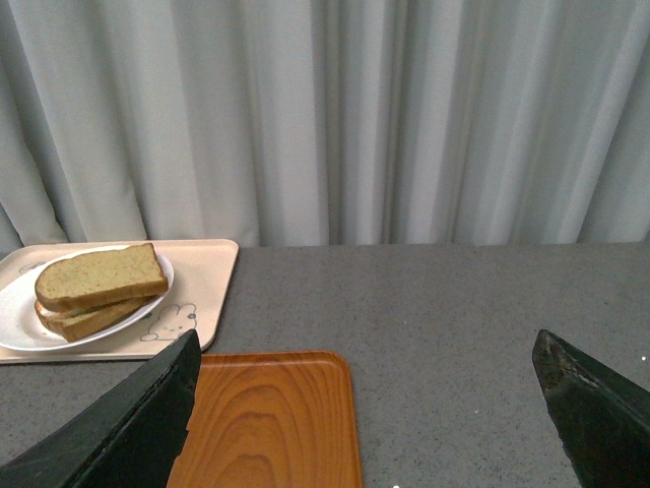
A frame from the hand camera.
**Question:** Would the hand remain short of the wood-grain tray located at (x=271, y=424) following a 10 centimetres forward move along its axis? (yes/no)
**Answer:** Yes.

**Question:** How far left or right should I steer the arm to line up with the wood-grain tray located at (x=271, y=424)?
**Answer:** Best guess: 6.2 centimetres to the left.

